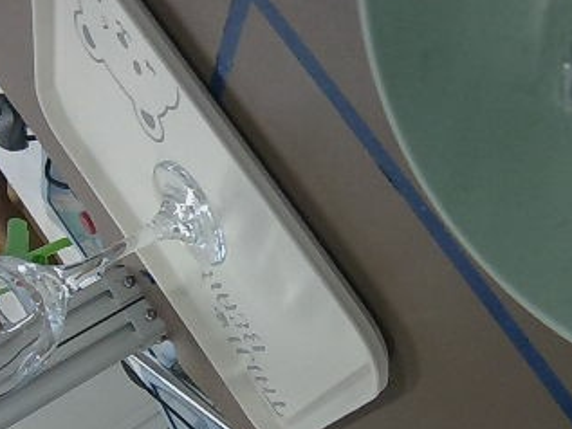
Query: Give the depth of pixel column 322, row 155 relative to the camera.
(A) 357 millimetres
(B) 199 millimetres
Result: A
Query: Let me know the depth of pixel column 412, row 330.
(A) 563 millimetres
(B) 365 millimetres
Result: B
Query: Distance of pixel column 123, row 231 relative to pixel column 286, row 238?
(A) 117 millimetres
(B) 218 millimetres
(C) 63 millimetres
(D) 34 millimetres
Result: B
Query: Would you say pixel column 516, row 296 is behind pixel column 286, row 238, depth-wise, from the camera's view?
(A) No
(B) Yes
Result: A
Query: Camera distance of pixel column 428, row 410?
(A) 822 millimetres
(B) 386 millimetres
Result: B
